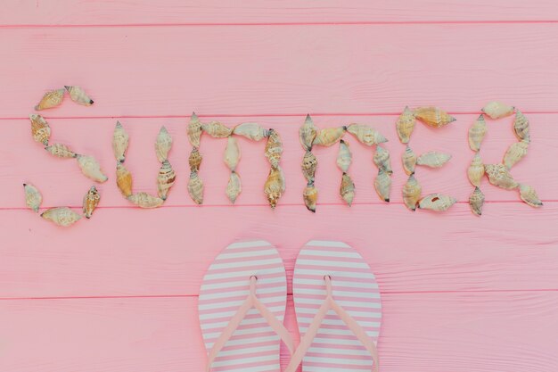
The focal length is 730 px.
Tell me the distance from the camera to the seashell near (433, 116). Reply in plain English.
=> Looking through the camera, the seashell near (433, 116) is about 78.8 centimeters away.
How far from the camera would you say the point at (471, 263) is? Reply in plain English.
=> From the viewpoint of this photo, the point at (471, 263) is 79.3 centimeters away.
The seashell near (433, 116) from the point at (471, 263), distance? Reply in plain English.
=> Between the seashell near (433, 116) and the point at (471, 263), the distance is 16.4 centimeters.
